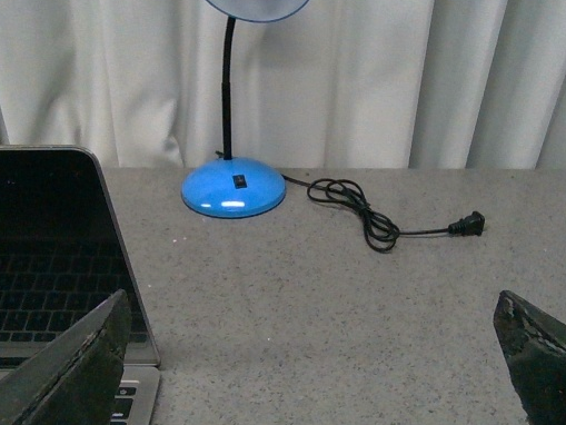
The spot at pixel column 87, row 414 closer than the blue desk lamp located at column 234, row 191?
yes
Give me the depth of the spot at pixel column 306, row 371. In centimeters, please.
35.7 cm
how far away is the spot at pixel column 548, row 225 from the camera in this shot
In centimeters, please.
54.7 cm
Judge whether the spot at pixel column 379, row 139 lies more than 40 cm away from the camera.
yes
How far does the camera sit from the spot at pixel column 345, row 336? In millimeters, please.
388 mm
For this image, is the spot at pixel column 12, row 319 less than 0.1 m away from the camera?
no
